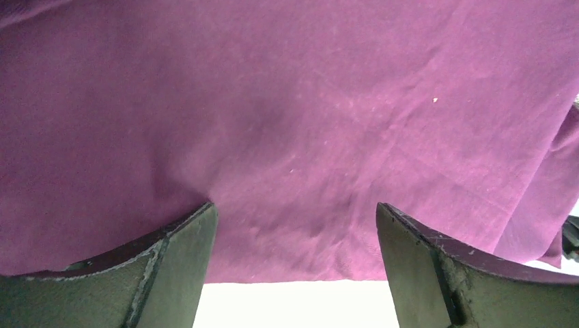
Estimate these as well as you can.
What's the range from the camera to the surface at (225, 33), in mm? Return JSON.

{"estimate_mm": 128}

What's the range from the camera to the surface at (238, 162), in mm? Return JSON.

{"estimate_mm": 157}

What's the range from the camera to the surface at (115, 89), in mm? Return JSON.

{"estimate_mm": 111}

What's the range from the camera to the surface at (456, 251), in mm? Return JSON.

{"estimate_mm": 81}

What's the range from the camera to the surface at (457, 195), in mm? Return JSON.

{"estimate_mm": 232}

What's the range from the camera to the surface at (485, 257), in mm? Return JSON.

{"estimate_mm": 77}

